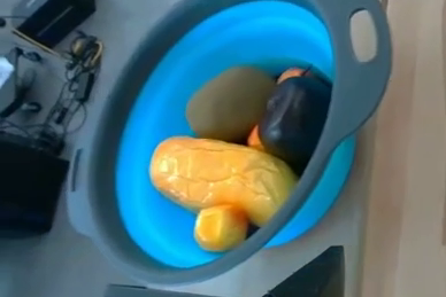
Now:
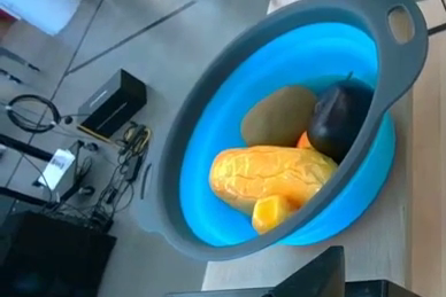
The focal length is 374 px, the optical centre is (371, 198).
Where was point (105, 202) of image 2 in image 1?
[54, 121]
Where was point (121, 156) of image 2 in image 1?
[69, 71]
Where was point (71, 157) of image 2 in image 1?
[10, 67]
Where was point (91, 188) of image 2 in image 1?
[37, 105]
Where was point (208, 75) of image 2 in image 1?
[146, 44]
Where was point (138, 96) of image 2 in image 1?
[85, 1]
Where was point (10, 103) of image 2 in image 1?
out of view
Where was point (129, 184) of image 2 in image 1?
[80, 104]
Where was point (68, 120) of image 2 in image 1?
[1, 23]
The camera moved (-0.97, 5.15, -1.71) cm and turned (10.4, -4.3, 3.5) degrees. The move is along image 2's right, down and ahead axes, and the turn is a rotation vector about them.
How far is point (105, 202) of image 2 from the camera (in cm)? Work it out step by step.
In image 1: (54, 121)
Lens distortion: too large to triangulate
Depth by eye ≈ 266.3 cm
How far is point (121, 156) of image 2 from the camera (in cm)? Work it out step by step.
In image 1: (69, 71)
Lens distortion: small
With the camera's turn undone = (69, 71) rotated by (-10.4, 4.3, -3.5) degrees = (118, 164)
Shift in y = 164 - 156 = 8 px, too small to triangulate
Depth by eye ≈ 277.1 cm
